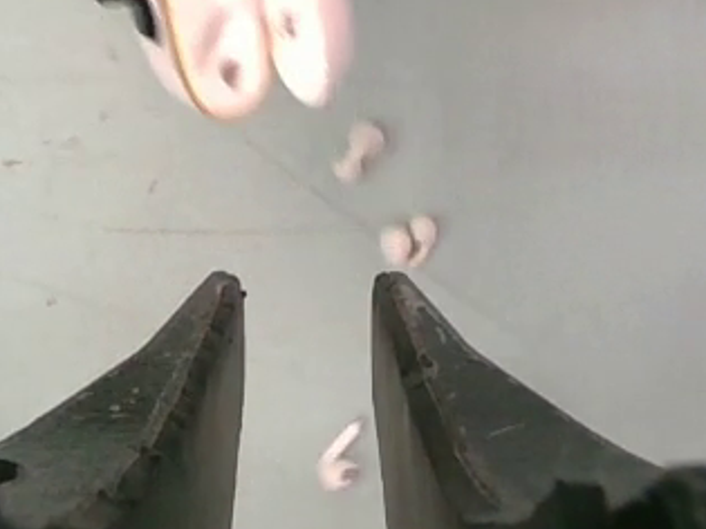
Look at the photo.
What is the depth separation between the spot at column 303, row 21 and the spot at column 330, row 370, the farther of the two (centimeters)? Leave out the unit.
23.0

Estimate how far the spot at column 77, row 243 lies from the spot at column 28, row 61 in the physical scene. Report lengths in centimeters. Leave out the unit.
7.7

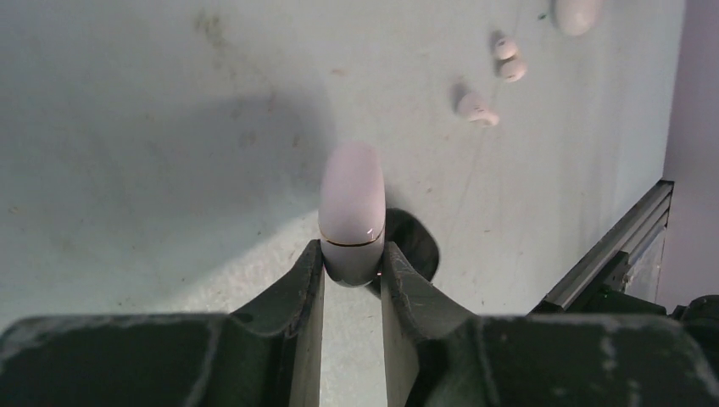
Estimate how far the spot at column 650, row 265 lies from the spot at column 602, row 163 in the physical scene. Report lengths in centimeters. Leave out the unit.
32.0

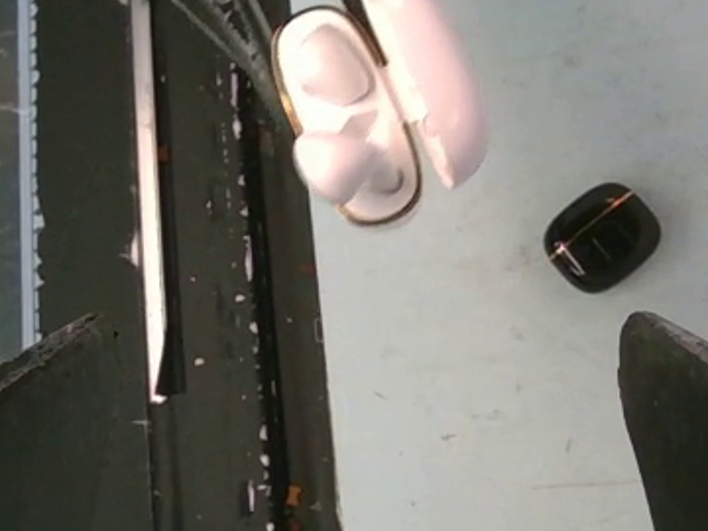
Estimate how far the spot at column 238, row 22 lies from the spot at column 695, row 146 in the physical scene. Report lengths in centimeters. Leave out the unit.
30.6

